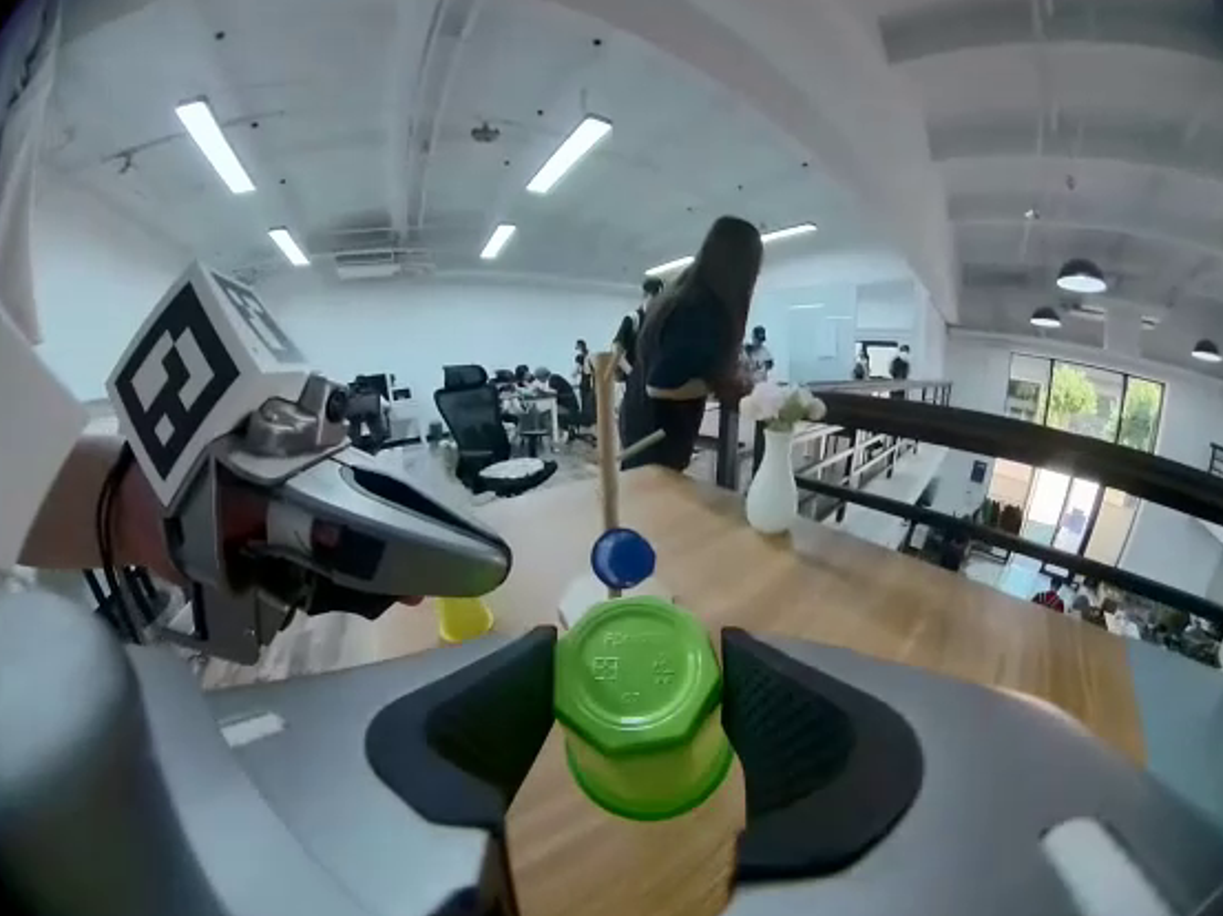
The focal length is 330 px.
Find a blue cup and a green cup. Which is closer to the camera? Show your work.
Blue cup: at (622, 556), depth ≈ 32.7 cm
Green cup: at (640, 720), depth ≈ 7.5 cm
Compare the depths: 7.5 < 32.7
Closer: green cup
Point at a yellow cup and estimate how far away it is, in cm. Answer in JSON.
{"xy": [463, 613], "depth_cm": 38.0}
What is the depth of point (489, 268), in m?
4.67
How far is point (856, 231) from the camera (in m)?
3.77
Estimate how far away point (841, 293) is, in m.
4.25
